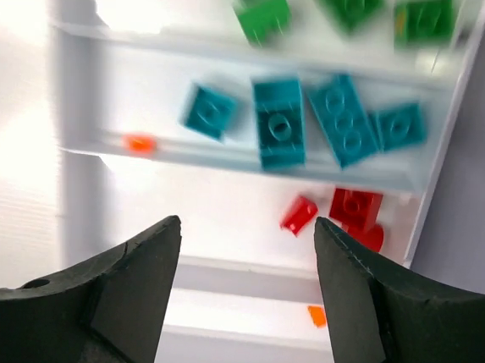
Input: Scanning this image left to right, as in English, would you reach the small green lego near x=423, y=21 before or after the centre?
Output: After
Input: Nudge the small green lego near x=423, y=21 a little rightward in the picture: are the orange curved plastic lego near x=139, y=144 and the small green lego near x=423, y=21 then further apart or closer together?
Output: Further apart
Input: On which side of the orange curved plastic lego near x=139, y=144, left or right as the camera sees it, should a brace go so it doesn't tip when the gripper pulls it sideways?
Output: Right
